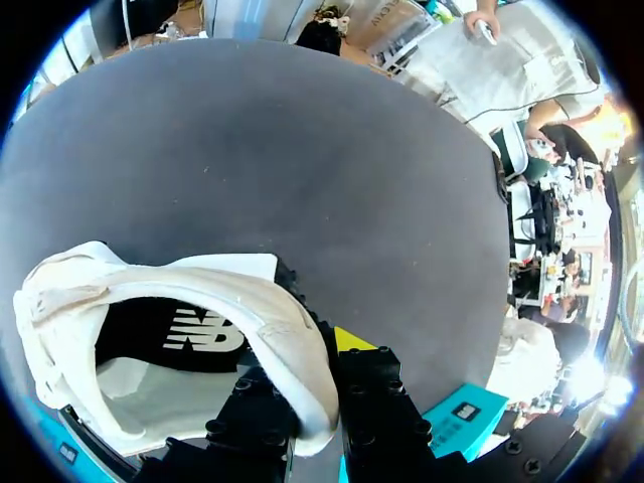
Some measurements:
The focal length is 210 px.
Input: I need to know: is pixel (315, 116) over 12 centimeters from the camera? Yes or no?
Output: yes
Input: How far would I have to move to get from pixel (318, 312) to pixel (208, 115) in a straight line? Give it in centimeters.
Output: 24.5 centimeters
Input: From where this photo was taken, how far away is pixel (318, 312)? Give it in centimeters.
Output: 21.6 centimeters
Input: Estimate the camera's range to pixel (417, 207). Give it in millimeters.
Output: 279 millimeters
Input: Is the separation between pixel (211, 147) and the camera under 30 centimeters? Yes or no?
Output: yes
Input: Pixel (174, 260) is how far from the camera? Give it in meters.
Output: 0.163 meters
